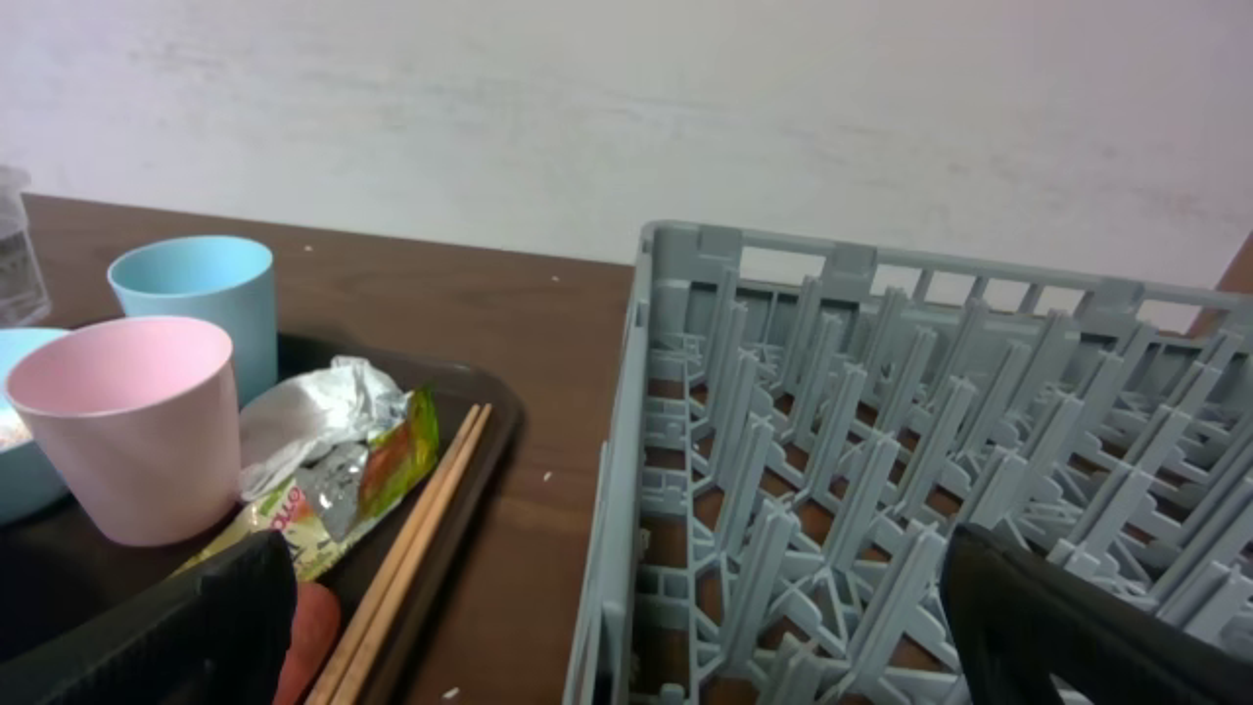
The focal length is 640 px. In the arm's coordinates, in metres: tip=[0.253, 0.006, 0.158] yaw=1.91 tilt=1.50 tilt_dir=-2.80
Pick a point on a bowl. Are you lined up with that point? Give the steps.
Bowl: pixel (32, 488)
Going straight down, the gripper lands: below the picture
Gap right in the picture ~ -0.248 m
Gap up in the picture ~ 0.142 m
Picture right, in the arm's axes = (cos(yaw), sin(yaw)) = (cos(1.91), sin(1.91)) = (-0.333, 0.943)
Picture up, in the arm's axes = (-sin(yaw), cos(yaw)) = (-0.943, -0.333)
Move = gap right * picture right + gap up * picture up = -0.248 * (-0.333, 0.943) + 0.142 * (-0.943, -0.333) = (-0.051, -0.281) m
New position = tip + move = (0.253, 0.006) + (-0.051, -0.281) = (0.202, -0.275) m
Length of the move = sqrt((-0.051)**2 + (-0.281)**2) = 0.286 m
Lined up (within 0.02 m)? 0.286 >= 0.02, so no
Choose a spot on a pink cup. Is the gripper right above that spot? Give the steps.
Pink cup: pixel (124, 390)
Going straight down, the gripper lands: below the picture
Gap right in the picture ~ -0.222 m
Gap up in the picture ~ 0.175 m
Picture right, in the arm's axes = (cos(yaw), sin(yaw)) = (cos(1.91), sin(1.91)) = (-0.333, 0.943)
Picture up, in the arm's axes = (-sin(yaw), cos(yaw)) = (-0.943, -0.333)
Move = gap right * picture right + gap up * picture up = -0.222 * (-0.333, 0.943) + 0.175 * (-0.943, -0.333) = (-0.091, -0.268) m
New position = tip + move = (0.253, 0.006) + (-0.091, -0.268) = (0.162, -0.262) m
Length of the move = sqrt((-0.091)**2 + (-0.268)**2) = 0.283 m
Lined up (within 0.02 m)? 0.283 >= 0.02, so no
